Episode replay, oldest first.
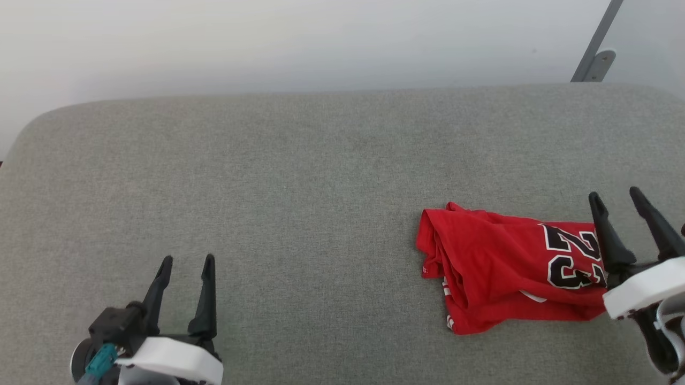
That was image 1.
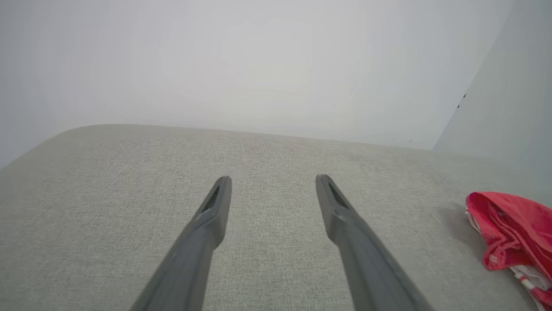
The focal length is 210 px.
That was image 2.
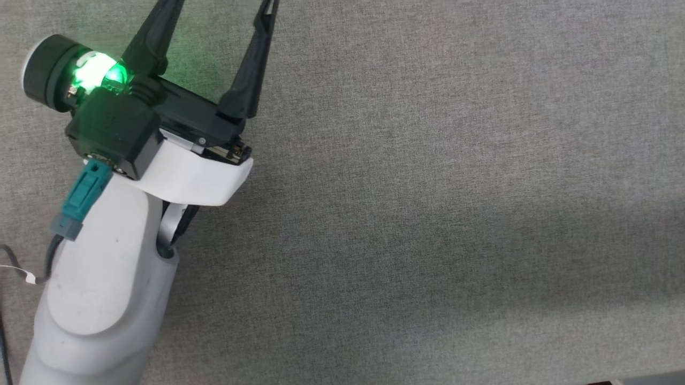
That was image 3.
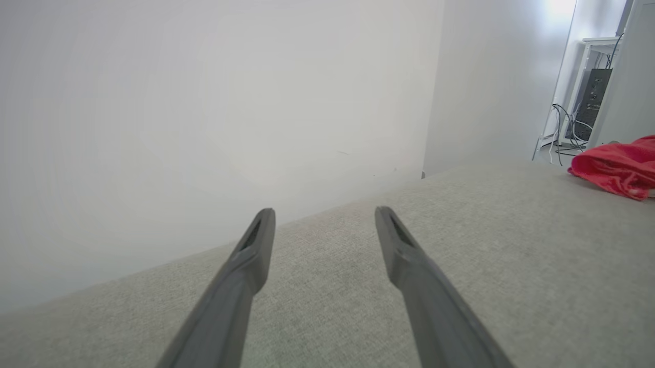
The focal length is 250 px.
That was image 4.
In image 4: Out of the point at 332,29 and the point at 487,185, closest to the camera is the point at 487,185.
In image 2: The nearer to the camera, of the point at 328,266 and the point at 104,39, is the point at 328,266.
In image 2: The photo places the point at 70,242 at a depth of 20 centimeters.
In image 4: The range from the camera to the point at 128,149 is 30 centimeters.
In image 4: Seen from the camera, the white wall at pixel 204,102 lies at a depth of 33 centimeters.
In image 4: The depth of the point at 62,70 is 24 centimeters.
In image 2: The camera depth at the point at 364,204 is 28 centimeters.
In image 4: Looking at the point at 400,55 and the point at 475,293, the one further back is the point at 400,55.
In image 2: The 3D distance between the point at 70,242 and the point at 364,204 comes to 33 centimeters.
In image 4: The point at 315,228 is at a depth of 26 centimeters.
